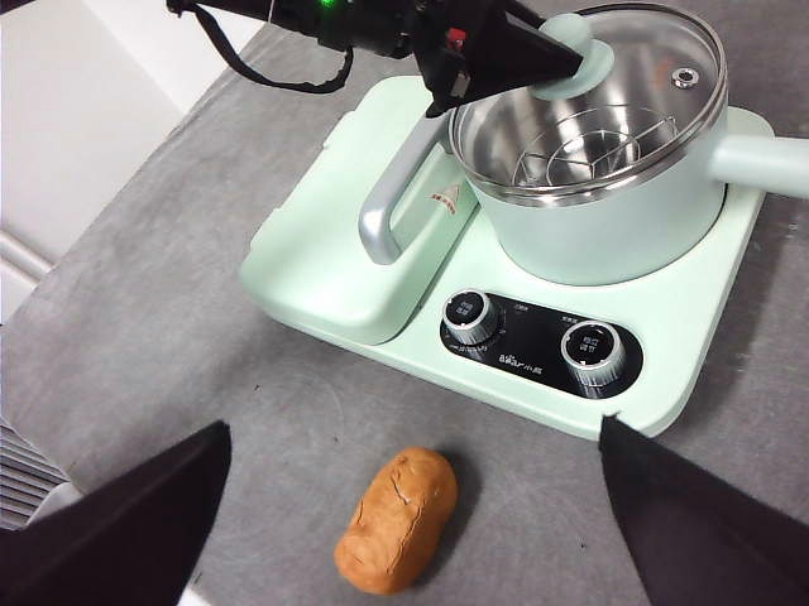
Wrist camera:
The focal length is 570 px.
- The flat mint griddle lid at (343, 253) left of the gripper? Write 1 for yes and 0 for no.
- 1
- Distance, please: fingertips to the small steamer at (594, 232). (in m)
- 0.233m.
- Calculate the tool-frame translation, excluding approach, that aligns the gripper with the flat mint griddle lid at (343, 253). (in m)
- Left 0.055m; down 0.051m.
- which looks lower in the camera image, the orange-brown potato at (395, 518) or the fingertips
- The orange-brown potato at (395, 518).
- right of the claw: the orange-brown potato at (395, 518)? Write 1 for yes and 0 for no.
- 0
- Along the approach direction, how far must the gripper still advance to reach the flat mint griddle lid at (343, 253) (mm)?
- 316mm.
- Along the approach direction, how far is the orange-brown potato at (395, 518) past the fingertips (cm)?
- 16.9cm.
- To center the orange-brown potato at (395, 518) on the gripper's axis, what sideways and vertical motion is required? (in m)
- Left 0.012m; down 0.175m.
